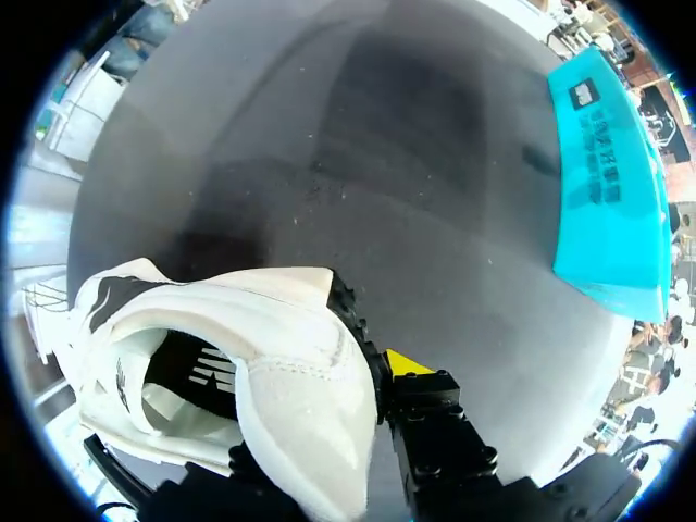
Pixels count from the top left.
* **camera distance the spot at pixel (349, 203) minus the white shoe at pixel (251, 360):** 10.3 cm.
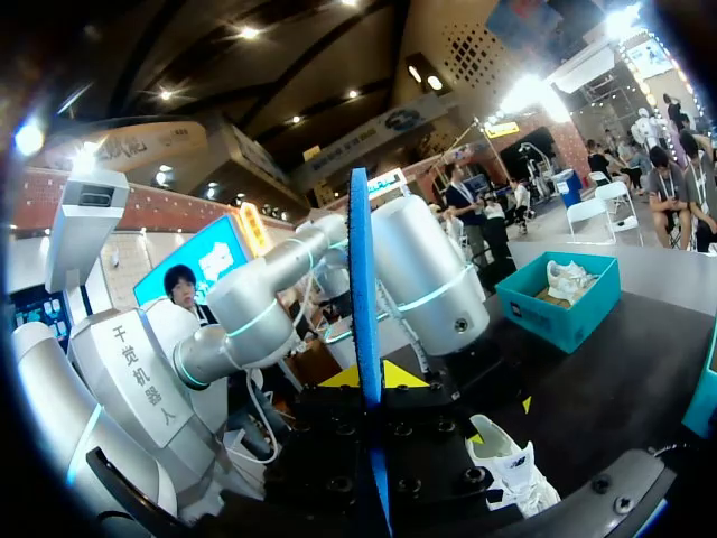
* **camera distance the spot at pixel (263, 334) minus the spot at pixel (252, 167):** -424.2 cm.
